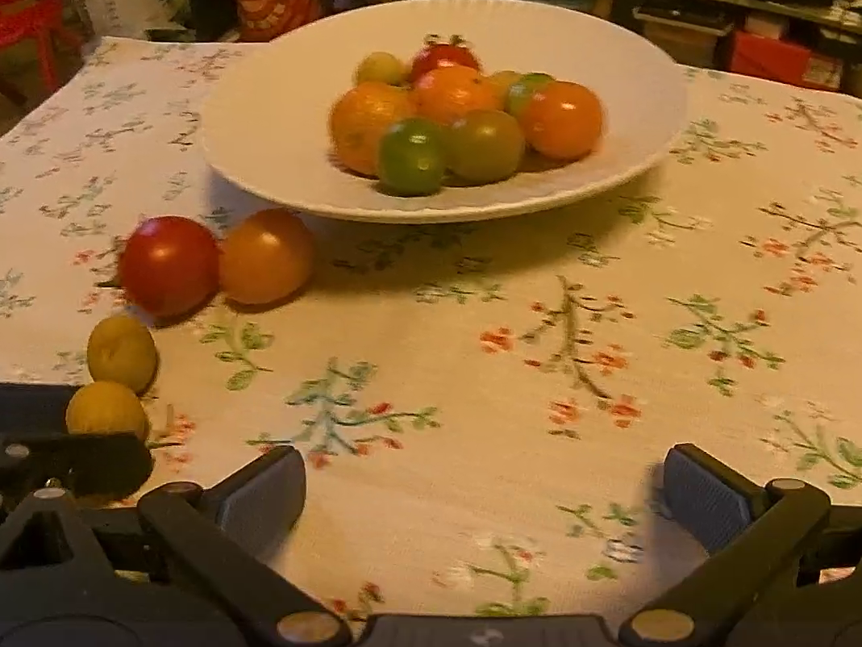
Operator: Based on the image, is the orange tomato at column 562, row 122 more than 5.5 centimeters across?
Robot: nope
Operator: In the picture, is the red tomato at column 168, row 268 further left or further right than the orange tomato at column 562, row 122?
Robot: left
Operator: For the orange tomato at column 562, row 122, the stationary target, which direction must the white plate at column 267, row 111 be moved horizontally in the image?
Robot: right
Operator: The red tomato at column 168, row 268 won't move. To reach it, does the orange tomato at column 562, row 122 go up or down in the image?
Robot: down
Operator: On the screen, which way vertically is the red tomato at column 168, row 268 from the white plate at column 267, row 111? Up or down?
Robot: down
